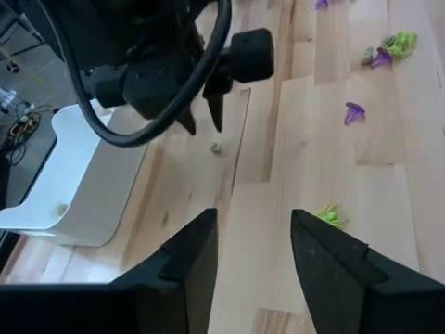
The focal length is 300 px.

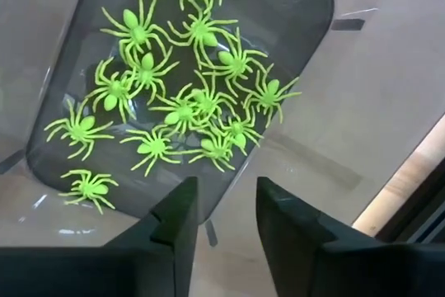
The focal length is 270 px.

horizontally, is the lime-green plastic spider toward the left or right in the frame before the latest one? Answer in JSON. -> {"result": "right"}
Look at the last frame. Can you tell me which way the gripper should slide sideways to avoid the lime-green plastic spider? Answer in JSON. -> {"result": "right"}
